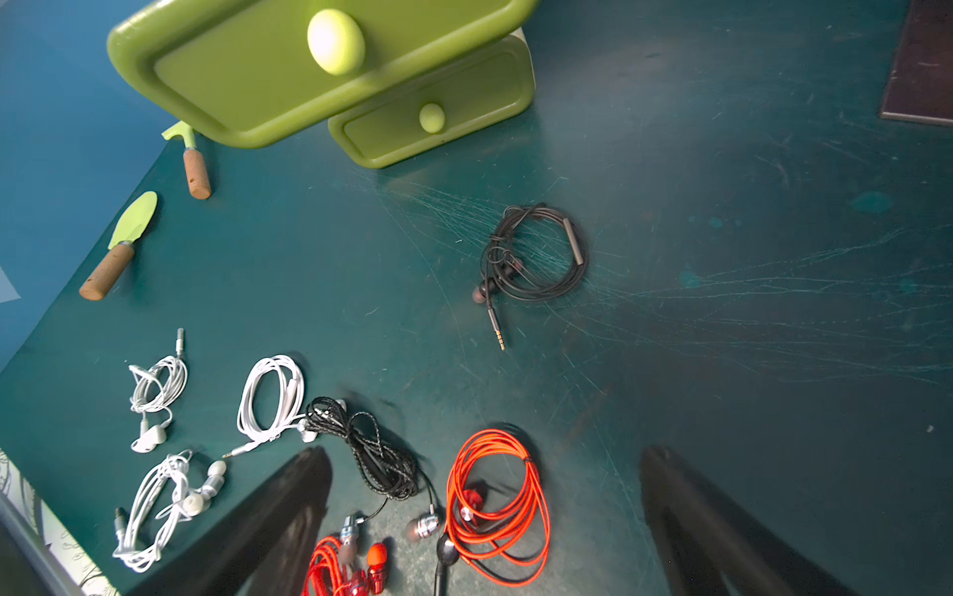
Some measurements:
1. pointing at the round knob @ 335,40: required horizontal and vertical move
It needs 6.3 centimeters left and 11.1 centimeters up.
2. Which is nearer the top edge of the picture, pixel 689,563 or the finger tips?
The finger tips are nearer the top of the picture than pixel 689,563.
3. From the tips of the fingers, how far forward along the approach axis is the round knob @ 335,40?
The round knob @ 335,40: 11.2 centimeters.
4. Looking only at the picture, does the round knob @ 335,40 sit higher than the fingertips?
Yes.
